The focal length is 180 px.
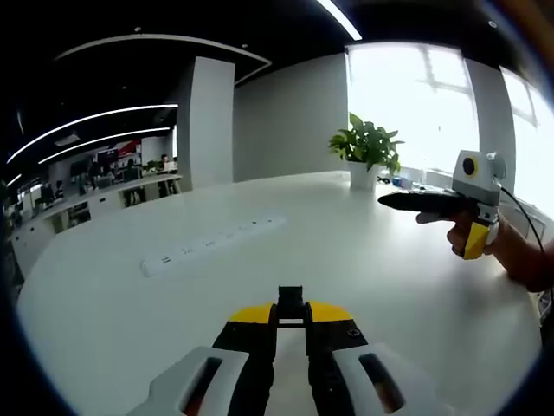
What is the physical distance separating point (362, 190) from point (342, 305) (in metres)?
0.716

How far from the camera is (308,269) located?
0.780 ft

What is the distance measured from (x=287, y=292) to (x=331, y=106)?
255.0cm

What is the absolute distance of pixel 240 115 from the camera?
3072 mm

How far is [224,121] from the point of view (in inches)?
89.59

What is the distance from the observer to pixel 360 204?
0.551 meters

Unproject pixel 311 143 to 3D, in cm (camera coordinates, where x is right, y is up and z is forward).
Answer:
(36.4, 104.7, 241.7)

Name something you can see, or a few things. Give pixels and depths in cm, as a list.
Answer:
- potted plant (369, 149): 69.5 cm
- white power strip (213, 243): 30.2 cm
- white table (363, 269): 23.4 cm

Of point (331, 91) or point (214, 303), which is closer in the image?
point (214, 303)

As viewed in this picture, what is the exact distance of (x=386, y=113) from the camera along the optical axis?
5.719 ft

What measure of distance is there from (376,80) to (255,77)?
209.6cm

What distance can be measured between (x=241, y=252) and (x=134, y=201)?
4654 mm

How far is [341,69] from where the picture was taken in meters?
1.793

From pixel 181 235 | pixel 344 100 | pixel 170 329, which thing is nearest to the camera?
pixel 170 329

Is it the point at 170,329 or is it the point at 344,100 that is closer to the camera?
the point at 170,329

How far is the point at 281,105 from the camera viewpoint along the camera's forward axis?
249.4cm

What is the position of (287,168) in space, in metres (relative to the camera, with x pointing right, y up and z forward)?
(0.039, 0.765, 2.777)

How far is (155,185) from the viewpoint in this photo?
141.99 inches
